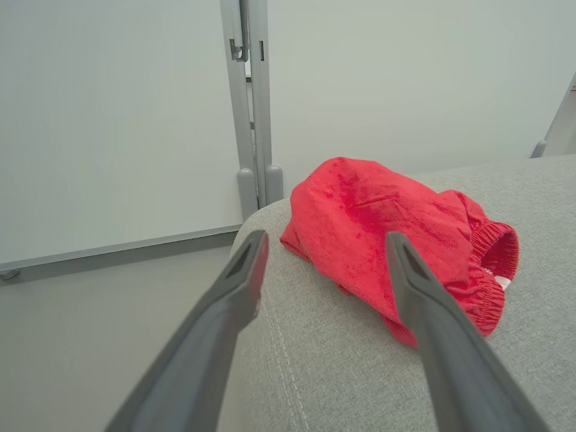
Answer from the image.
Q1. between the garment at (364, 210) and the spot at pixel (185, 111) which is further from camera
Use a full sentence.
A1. Of the garment at (364, 210) and the spot at pixel (185, 111), the one farther from the camera is the spot at pixel (185, 111).

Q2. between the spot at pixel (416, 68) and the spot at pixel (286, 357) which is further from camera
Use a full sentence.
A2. Of the spot at pixel (416, 68) and the spot at pixel (286, 357), the one farther from the camera is the spot at pixel (416, 68).

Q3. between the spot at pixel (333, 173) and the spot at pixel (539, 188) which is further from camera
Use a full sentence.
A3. Of the spot at pixel (333, 173) and the spot at pixel (539, 188), the one farther from the camera is the spot at pixel (539, 188).

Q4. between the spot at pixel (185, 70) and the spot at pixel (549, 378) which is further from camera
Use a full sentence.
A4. Of the spot at pixel (185, 70) and the spot at pixel (549, 378), the one farther from the camera is the spot at pixel (185, 70).

